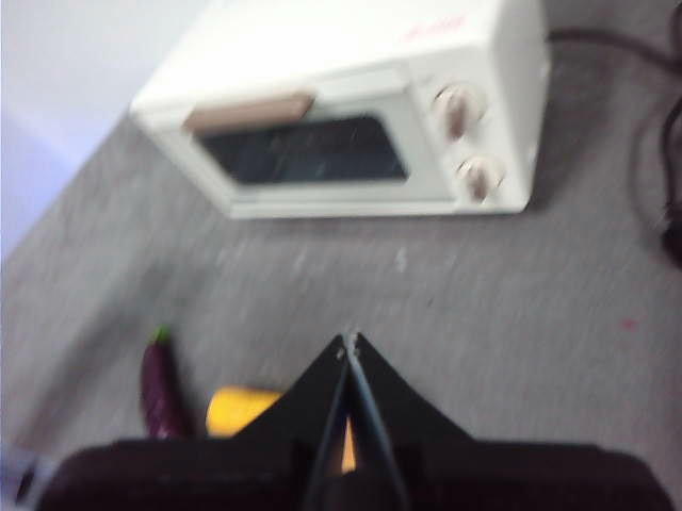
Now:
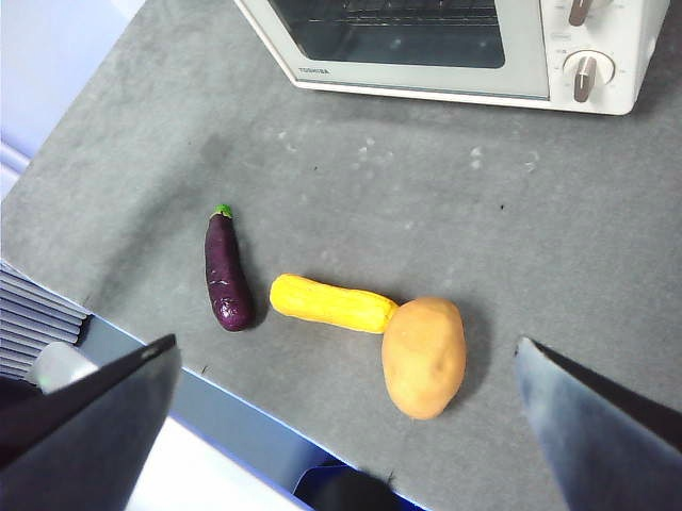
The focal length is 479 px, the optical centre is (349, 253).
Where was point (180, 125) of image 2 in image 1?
[121, 259]
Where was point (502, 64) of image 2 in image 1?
[409, 177]
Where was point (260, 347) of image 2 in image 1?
hidden
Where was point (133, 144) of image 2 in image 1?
[72, 282]
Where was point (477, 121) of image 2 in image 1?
[400, 228]
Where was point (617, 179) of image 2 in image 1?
[528, 266]
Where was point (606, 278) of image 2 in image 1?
[534, 358]
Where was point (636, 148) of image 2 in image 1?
[539, 237]
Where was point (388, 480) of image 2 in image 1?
out of view
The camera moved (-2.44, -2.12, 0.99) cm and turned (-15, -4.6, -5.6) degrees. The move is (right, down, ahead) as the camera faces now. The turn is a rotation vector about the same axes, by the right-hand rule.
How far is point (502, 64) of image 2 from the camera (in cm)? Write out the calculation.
Match in image 1: (409, 177)
Lens distortion: small
With the camera's turn undone = (409, 177) rotated by (15, 4.6, 5.6) degrees = (470, 47)
Disparity in x = 470 - 502 = -32 px
Pixels from centre = 470 - 349 = 121 px
Depth = (focal length * move right - pixels from centre * move ahead) / disparity = (479 * (-2.44) - 121 * 0.99) / (-32) = (-1168.76 - 119.79) / (-32) = -1288.55 / (-32) = 40.3 cm
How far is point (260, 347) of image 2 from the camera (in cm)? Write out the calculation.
Match in image 1: hidden, so can't triangulate
Depth by eye ≈ 47.8 cm
